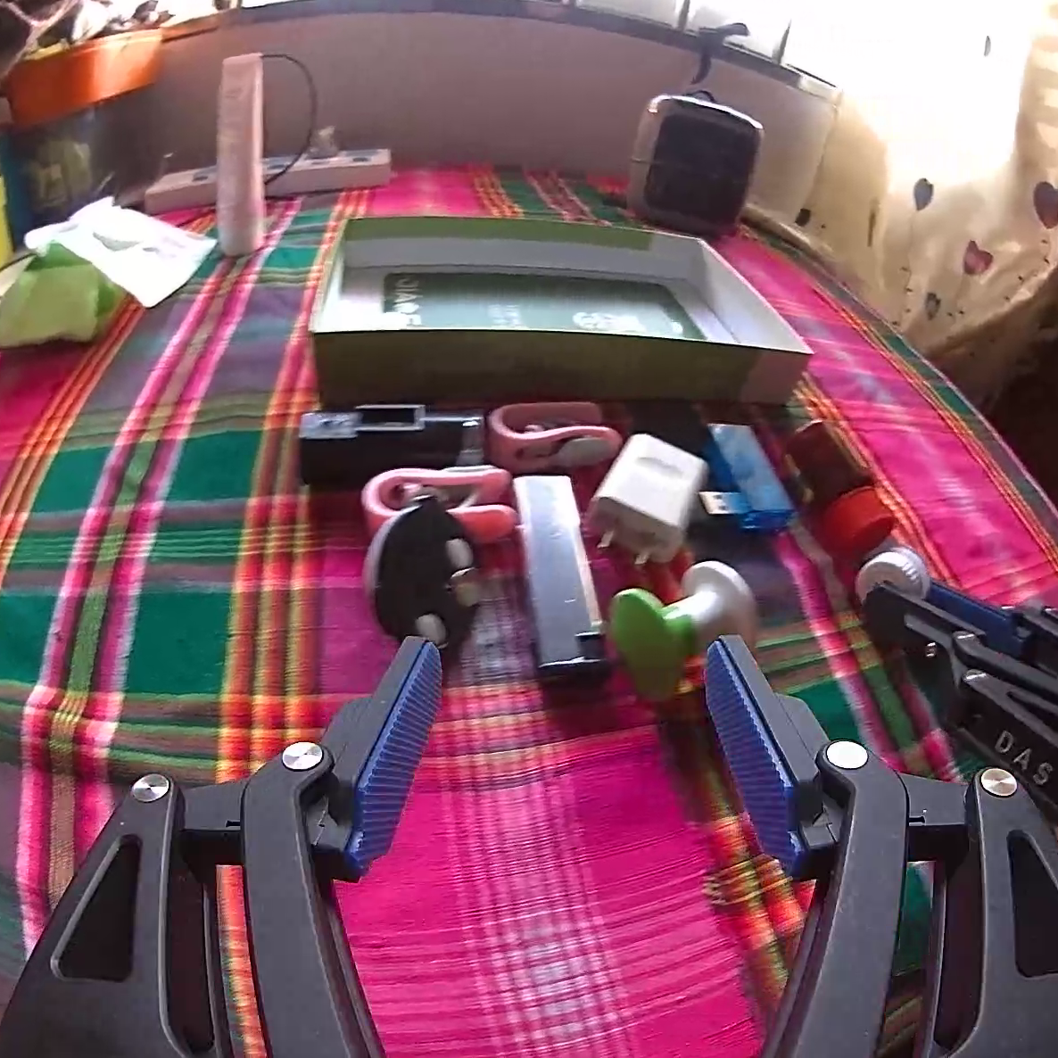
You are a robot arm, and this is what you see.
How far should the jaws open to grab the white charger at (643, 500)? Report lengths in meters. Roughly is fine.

About 0.03m

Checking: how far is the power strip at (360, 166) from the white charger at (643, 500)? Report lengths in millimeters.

About 456mm

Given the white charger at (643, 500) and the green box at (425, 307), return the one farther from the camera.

The green box

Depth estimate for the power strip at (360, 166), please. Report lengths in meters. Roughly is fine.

About 0.42m

